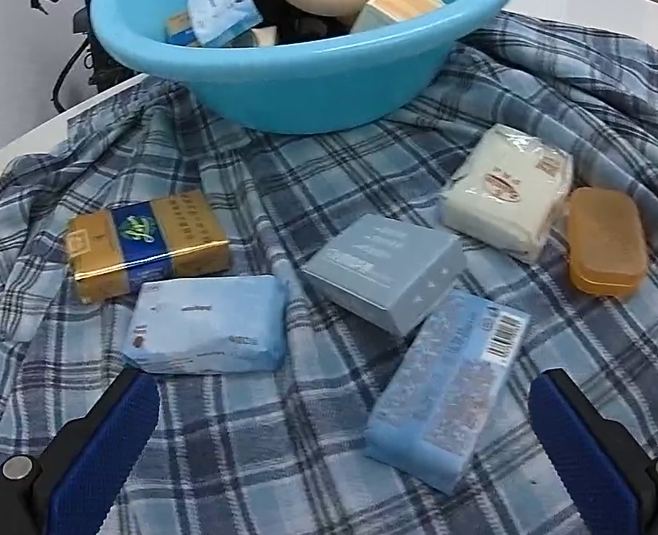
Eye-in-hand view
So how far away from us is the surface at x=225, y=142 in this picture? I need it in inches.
Approx. 13.0 inches
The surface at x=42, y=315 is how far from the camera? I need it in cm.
Approx. 25.5 centimeters
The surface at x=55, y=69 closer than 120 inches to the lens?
Yes
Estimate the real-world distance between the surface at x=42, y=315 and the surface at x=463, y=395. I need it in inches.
Approx. 10.2 inches
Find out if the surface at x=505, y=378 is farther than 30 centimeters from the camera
No
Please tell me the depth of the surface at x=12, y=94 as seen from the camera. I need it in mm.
Approx. 1071 millimeters
